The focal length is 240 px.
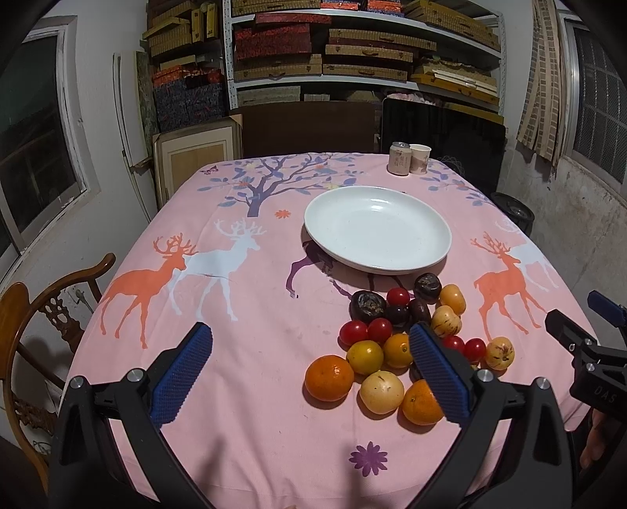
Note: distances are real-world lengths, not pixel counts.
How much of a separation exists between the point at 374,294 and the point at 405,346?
88 millimetres

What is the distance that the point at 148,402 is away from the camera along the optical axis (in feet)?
0.176

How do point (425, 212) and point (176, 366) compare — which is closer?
point (176, 366)

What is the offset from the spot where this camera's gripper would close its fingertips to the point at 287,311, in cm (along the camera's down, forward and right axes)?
(3.2, 16.6, -2.8)

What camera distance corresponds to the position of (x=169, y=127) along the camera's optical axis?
1.333m

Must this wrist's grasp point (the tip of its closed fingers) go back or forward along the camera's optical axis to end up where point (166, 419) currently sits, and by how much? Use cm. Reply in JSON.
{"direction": "back", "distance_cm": 7.3}

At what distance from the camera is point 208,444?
16.2 centimetres

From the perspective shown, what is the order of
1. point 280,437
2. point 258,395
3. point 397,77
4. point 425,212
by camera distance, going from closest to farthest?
1. point 280,437
2. point 258,395
3. point 425,212
4. point 397,77

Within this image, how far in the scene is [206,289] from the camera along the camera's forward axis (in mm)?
320

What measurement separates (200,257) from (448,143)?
5.260 ft

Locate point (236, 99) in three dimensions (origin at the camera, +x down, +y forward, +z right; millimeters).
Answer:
(-1007, 1238, -469)

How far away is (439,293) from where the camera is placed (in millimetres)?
284

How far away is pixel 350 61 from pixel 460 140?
88.3 cm

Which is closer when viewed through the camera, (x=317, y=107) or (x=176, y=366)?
(x=176, y=366)

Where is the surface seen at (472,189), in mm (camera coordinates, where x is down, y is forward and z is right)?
(-199, 565, 474)

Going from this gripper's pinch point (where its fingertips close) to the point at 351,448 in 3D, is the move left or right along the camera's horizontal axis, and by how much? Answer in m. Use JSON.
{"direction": "right", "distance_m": 0.038}

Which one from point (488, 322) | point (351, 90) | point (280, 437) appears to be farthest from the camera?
point (351, 90)

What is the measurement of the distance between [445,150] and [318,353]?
1598 millimetres

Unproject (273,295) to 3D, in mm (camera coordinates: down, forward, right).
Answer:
(50, 316, -49)

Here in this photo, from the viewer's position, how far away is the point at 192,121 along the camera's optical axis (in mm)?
1330

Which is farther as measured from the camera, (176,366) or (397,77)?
(397,77)

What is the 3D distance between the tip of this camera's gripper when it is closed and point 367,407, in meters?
0.134

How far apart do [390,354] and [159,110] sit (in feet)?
6.354

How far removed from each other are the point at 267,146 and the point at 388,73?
921 mm

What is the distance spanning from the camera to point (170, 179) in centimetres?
139.5

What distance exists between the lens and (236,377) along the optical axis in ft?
0.731

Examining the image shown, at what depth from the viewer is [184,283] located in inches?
12.82
